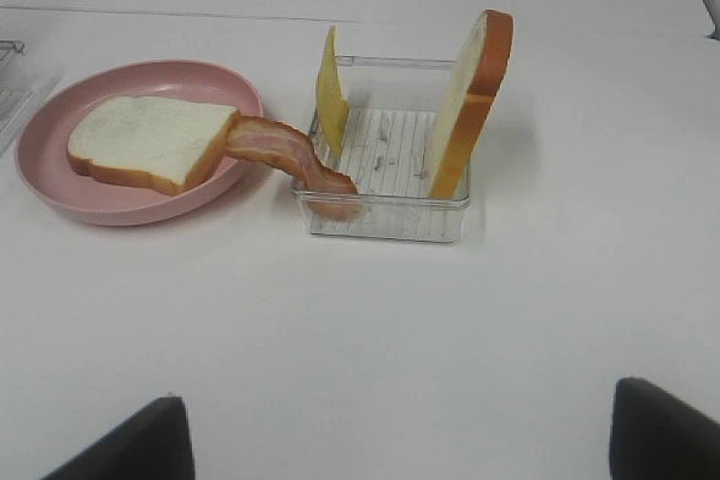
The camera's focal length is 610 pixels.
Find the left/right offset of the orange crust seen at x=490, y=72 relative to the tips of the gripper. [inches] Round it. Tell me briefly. Close to 3 in right.
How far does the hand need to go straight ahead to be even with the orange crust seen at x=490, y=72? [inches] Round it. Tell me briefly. The orange crust seen at x=490, y=72: 13 in.
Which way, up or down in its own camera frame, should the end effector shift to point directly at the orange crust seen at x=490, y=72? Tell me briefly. Go up.
